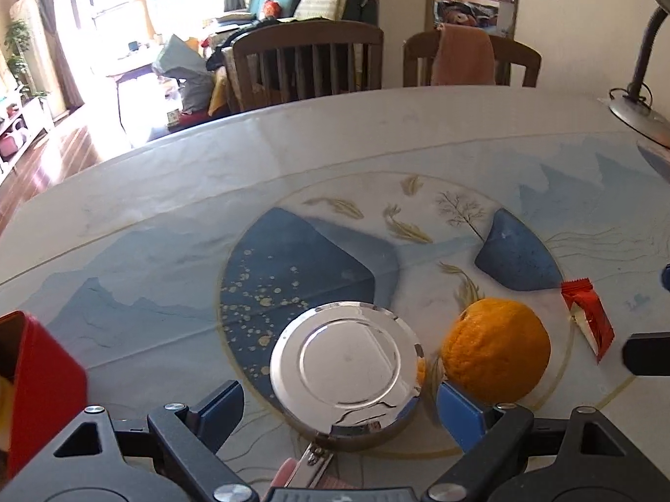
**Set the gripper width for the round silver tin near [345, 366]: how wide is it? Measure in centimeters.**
Looks like 7.3 centimeters.

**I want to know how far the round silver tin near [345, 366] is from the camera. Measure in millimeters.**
Estimated at 174 millimeters.

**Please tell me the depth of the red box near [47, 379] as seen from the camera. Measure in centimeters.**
Depth: 14.8 centimeters.

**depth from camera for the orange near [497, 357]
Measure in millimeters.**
151 millimeters or so.

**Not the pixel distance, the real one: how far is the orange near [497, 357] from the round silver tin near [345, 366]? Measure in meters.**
Around 0.071 meters.

